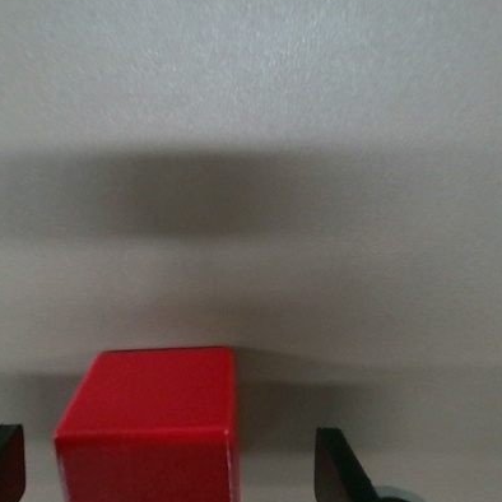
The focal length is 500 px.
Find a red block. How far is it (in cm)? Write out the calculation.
Pixel: (145, 436)
Edge pixels: (58, 453), (237, 449)
Apparent size = √((237 − 58)² + (453 − 449)²) = 179 px
Actual size ≈ 4.8 cm
Depth = focal length × actual size / apparent size = 500 × 4.8 / 179 = 13.4 cm
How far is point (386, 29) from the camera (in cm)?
14.3
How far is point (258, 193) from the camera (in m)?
0.158
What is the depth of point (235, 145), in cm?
15.4
